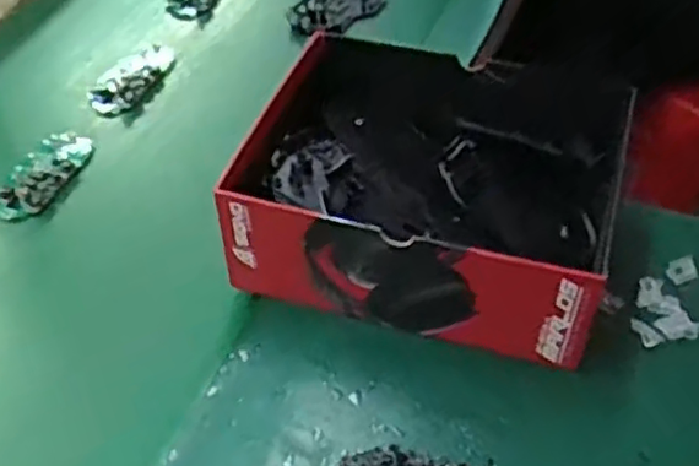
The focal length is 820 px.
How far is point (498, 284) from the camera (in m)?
0.516
